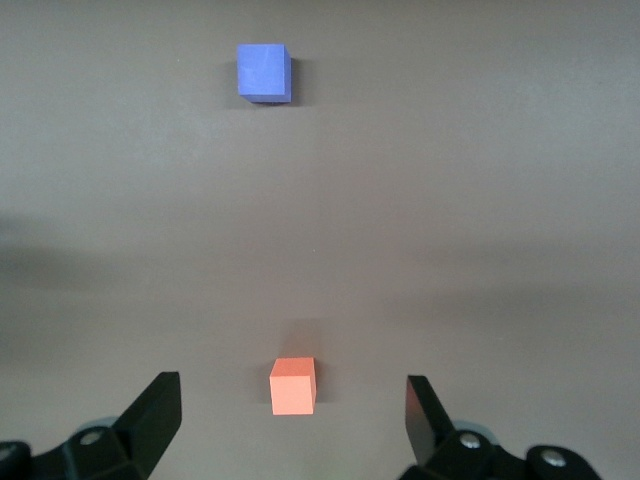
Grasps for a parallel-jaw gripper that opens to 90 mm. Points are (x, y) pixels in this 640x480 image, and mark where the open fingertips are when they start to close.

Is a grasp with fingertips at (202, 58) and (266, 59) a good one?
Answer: No

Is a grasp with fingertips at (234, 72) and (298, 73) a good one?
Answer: Yes

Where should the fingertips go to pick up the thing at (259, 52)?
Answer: [[236, 76], [296, 76]]

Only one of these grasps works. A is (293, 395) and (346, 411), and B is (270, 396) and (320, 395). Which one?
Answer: B

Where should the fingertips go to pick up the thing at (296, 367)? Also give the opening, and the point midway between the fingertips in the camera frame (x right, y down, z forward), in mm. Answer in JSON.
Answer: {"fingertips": [[268, 384], [320, 383]], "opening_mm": 82, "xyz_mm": [-44, 222, 602]}

